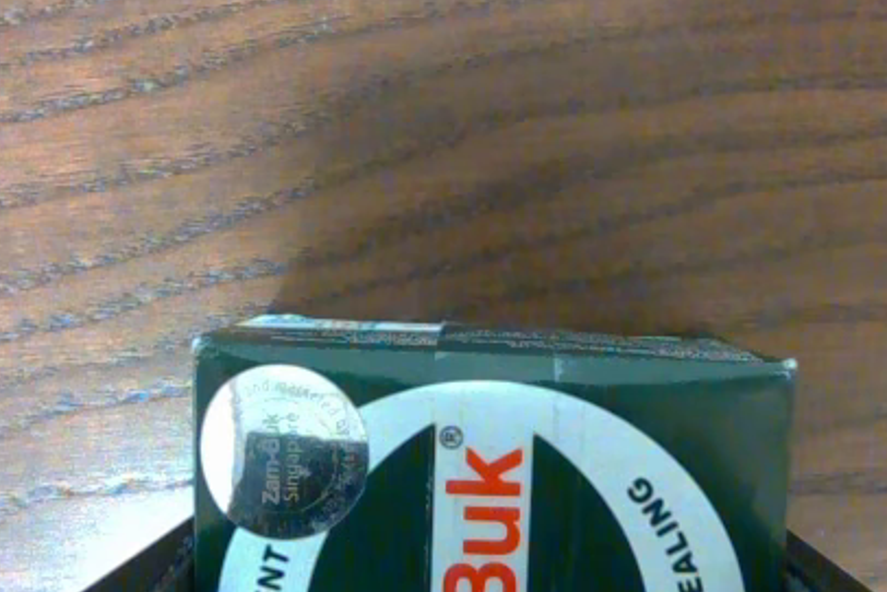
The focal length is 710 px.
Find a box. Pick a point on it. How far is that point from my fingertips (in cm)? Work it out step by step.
Where the fingertips would meet: pixel (481, 563), depth ≈ 9.5 cm
Box: pixel (492, 494), depth ≈ 7.1 cm
Forward = object depth − fingertip depth = 7.1 − 9.5 = -2.4 cm
Right of the fingertips ≈ 0.1 cm
Down from the fingertips ≈ -1.6 cm
Total distance = √(forward² + right² + down²) = √((-2.4)² + 0.1² + (-1.6)²) = 2.9 cm
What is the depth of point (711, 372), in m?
0.071
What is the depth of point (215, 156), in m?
0.093
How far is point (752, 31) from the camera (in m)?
0.092
